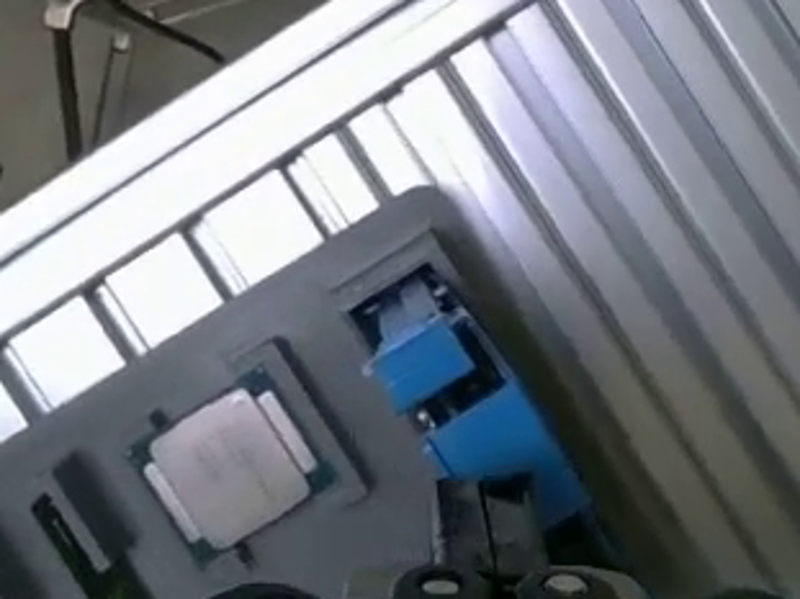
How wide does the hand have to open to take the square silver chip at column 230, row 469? 4.8cm
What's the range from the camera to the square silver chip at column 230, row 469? 31.9cm
